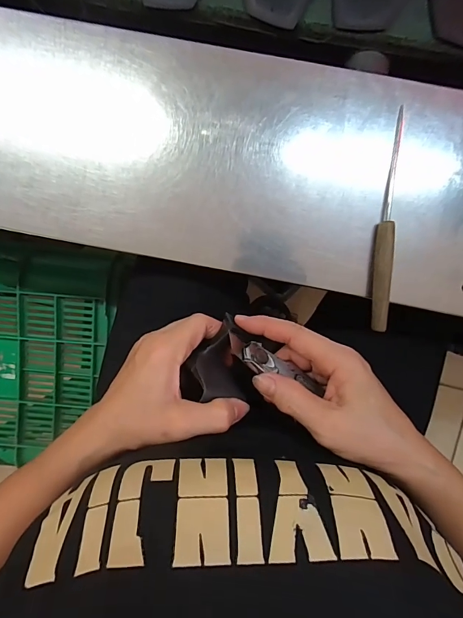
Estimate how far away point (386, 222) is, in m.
0.32
